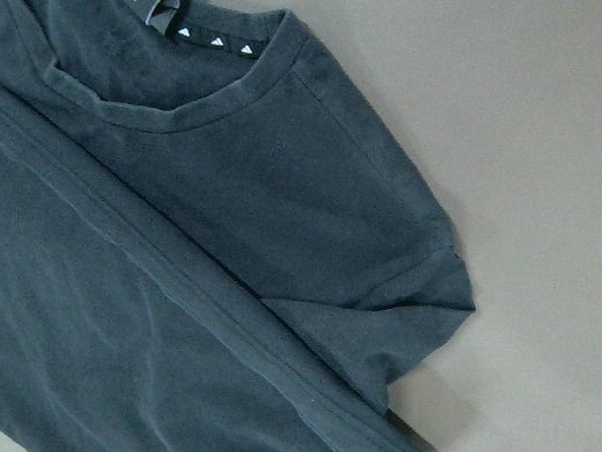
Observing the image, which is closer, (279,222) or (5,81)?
(279,222)

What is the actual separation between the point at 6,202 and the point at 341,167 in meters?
0.25

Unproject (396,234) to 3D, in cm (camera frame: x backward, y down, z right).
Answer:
(-28.1, 0.5, 5.1)

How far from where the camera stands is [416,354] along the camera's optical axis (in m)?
0.29

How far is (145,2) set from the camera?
0.29 meters

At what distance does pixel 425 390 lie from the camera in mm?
309

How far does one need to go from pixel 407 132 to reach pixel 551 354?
5.48 inches

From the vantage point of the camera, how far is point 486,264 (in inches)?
10.80

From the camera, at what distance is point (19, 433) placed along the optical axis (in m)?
0.45

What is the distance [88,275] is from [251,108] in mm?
179

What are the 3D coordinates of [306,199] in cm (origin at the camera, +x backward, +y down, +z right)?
(-29.5, -1.5, 0.3)

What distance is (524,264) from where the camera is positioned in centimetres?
26.8

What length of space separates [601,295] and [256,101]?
203 millimetres

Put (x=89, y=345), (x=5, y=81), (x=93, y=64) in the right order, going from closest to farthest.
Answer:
(x=93, y=64) → (x=5, y=81) → (x=89, y=345)

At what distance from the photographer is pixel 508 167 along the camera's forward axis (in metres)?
0.26

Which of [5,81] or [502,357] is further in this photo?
[5,81]

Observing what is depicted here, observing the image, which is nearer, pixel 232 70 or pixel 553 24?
pixel 553 24

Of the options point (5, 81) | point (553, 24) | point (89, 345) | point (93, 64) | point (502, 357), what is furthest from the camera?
point (89, 345)

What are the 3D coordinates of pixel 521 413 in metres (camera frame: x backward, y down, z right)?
(-0.292, 0.103, 0.122)

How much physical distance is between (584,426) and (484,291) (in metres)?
0.09

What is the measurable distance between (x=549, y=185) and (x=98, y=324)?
1.016ft

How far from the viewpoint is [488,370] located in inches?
11.47

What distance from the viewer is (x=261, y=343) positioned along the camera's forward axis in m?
0.32
